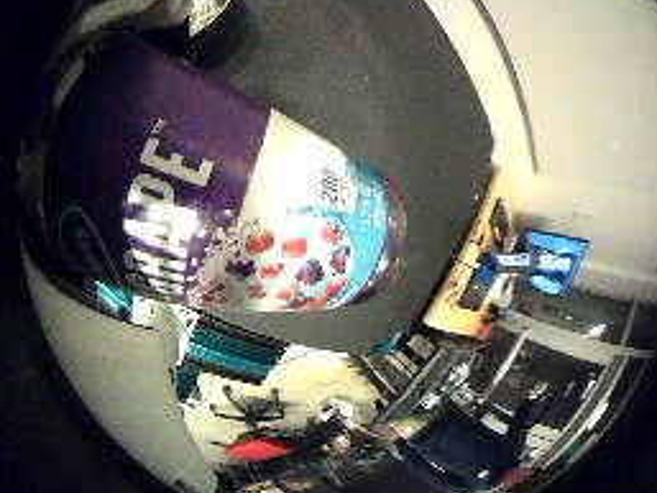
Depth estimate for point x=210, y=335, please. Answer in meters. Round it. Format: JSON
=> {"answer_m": 0.42}
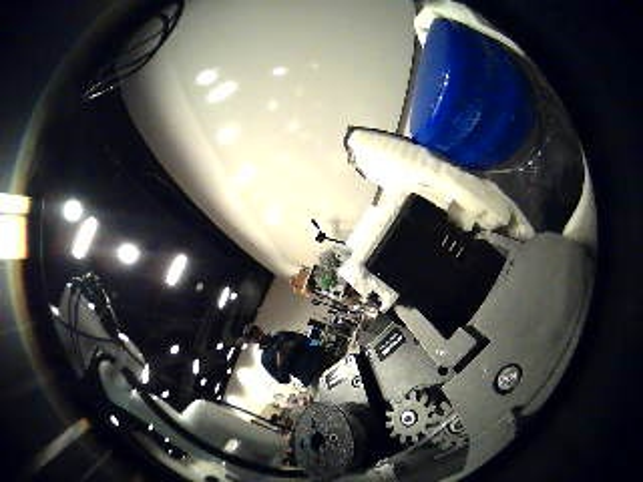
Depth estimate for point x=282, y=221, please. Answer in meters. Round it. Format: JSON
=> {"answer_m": 1.75}
